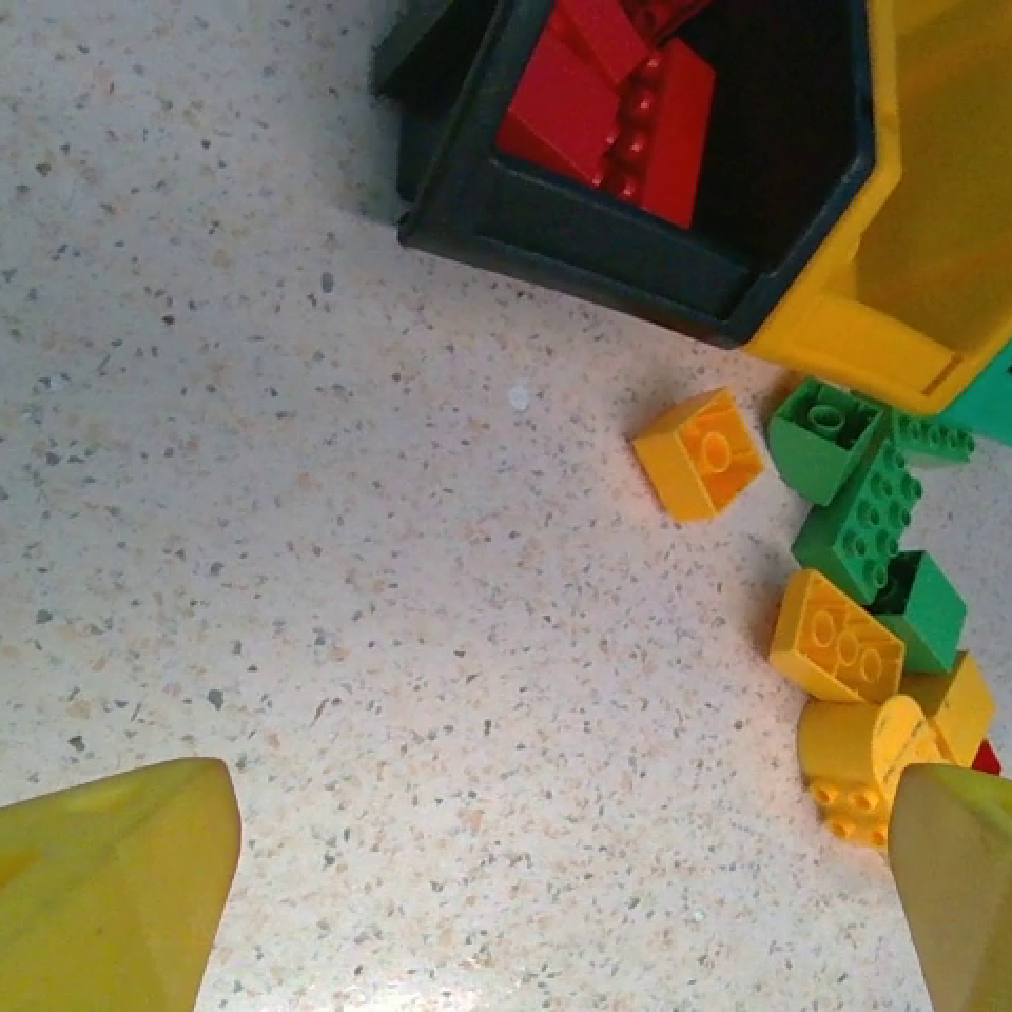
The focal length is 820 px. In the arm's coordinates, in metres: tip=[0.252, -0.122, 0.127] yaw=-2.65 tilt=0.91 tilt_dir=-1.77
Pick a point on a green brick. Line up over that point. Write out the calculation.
Green brick: pixel (918, 606)
Going straight down, the gripper lands at: (230, 729)
Error right in the image ≈ 0.238 m
Error up in the image ≈ 0.036 m
Image right, in the arm's axes = (cos(yaw), sin(yaw)) = (cos(-2.65), sin(-2.65)) = (-0.882, -0.472)
Image up, in the arm's axes = (-sin(yaw), cos(yaw)) = (0.472, -0.882)
Move = error right · image right + error up · image up = 0.238 · (-0.882, -0.472) + 0.036 · (0.472, -0.882) = (-0.193, -0.144) m
New position = tip + move = (0.252, -0.122) + (-0.193, -0.144) = (0.059, -0.266) m
Distance to move = √((-0.193)² + (-0.144)²) = 0.241 m
Already lined up (within 0.02 m)? 0.241 ≥ 0.02, so no
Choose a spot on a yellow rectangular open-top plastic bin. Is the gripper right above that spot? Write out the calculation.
Yellow rectangular open-top plastic bin: pixel (937, 264)
Going straight down, the gripper lands at: (230, 729)
Error right in the image ≈ 0.252 m
Error up in the image ≈ 0.174 m
Image right, in the arm's axes = (cos(yaw), sin(yaw)) = (cos(-2.65), sin(-2.65)) = (-0.882, -0.472)
Image up, in the arm's axes = (-sin(yaw), cos(yaw)) = (0.472, -0.882)
Move = error right · image right + error up · image up = 0.252 · (-0.882, -0.472) + 0.174 · (0.472, -0.882) = (-0.140, -0.272) m
New position = tip + move = (0.252, -0.122) + (-0.140, -0.272) = (0.112, -0.394) m
Distance to move = √((-0.140)² + (-0.272)²) = 0.306 m
Lined up (within 0.02 m)? 0.306 ≥ 0.02, so no
